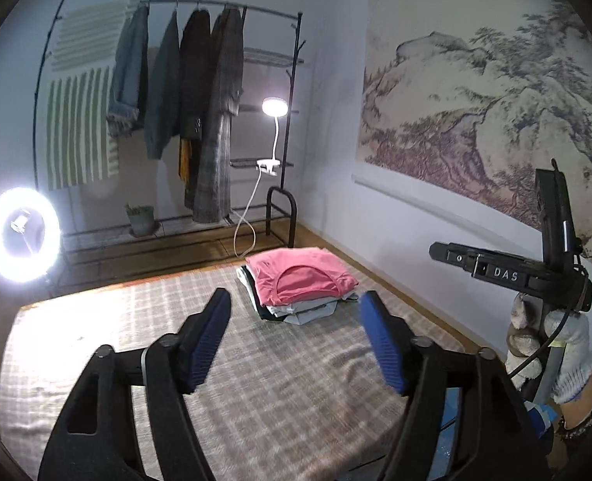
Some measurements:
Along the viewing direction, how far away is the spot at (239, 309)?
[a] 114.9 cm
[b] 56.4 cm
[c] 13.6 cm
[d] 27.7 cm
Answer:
[b] 56.4 cm
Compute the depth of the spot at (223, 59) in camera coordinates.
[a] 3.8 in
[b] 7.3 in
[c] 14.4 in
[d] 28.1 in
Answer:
[d] 28.1 in
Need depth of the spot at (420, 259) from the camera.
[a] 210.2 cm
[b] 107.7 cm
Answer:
[b] 107.7 cm
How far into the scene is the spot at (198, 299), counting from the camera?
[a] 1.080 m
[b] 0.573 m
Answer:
[b] 0.573 m
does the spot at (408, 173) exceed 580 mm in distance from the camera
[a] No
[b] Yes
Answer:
[b] Yes
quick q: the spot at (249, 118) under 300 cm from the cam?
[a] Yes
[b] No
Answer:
[a] Yes
